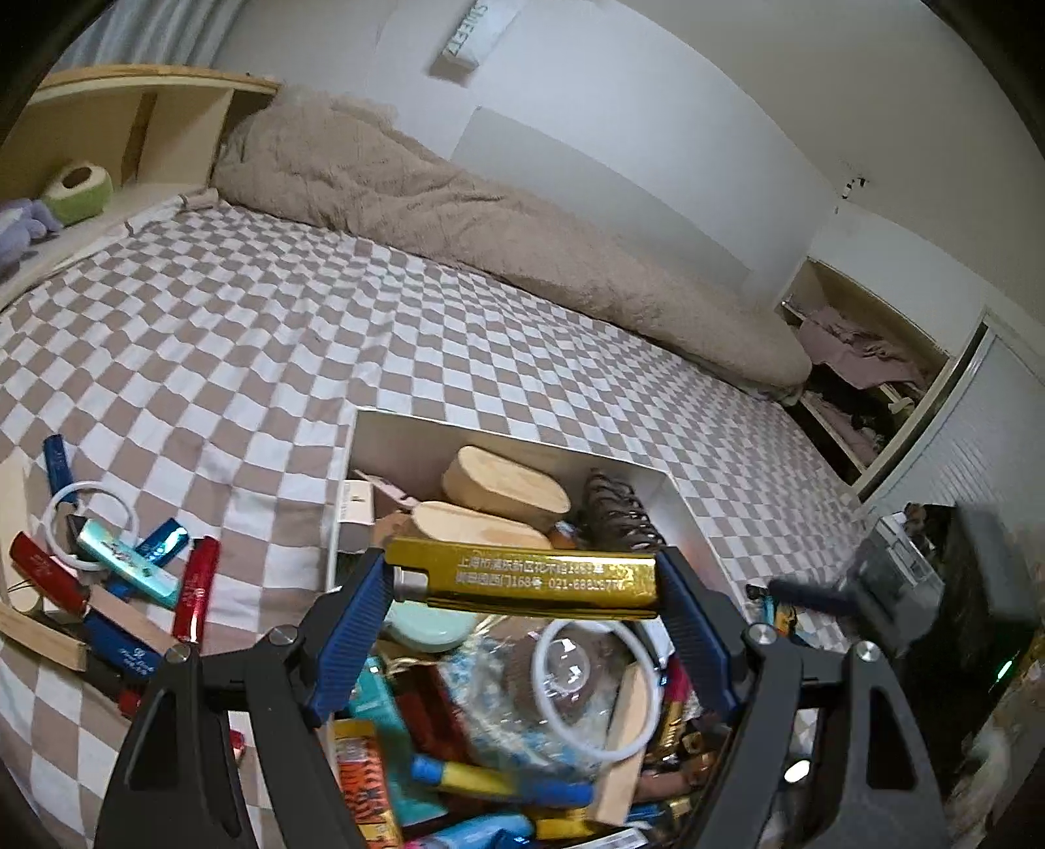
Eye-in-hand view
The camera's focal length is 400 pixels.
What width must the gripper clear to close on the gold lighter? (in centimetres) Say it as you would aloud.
Two centimetres
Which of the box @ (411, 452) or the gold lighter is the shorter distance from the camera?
The gold lighter
